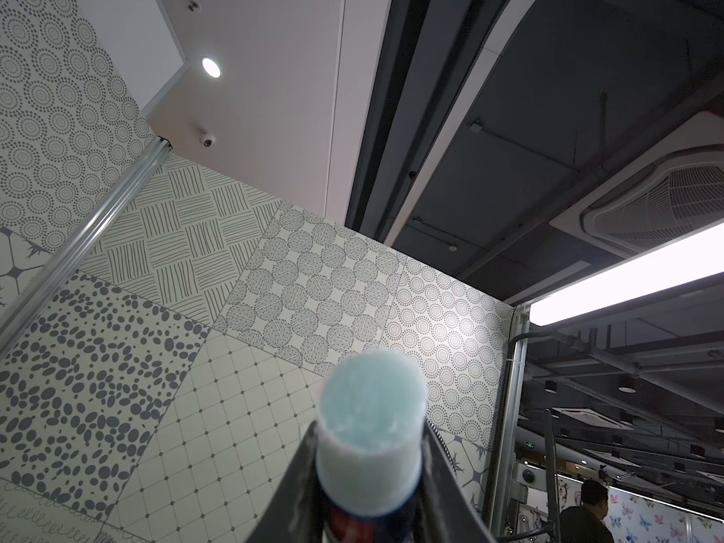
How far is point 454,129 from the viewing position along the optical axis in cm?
177.9

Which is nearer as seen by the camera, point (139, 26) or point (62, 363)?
point (62, 363)

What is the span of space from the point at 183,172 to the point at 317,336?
53.5 cm

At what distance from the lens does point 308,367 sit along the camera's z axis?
2.212 ft

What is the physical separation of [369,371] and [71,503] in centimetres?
77.2

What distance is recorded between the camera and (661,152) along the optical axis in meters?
1.45

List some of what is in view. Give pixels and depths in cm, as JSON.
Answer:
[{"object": "glue stick", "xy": [370, 436], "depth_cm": 6.1}]

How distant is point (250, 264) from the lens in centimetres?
73.4

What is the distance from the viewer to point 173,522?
1.812 ft

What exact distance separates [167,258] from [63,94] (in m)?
0.33

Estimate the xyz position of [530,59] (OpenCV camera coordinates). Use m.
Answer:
(1.104, -1.308, 1.953)

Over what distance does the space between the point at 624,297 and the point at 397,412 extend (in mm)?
627

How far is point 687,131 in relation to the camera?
4.370ft

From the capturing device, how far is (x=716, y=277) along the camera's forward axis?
0.40 metres

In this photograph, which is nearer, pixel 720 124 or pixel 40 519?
pixel 40 519

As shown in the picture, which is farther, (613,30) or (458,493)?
(613,30)

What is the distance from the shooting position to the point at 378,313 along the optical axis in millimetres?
743

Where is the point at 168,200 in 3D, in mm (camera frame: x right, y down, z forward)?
(-483, -166, 764)
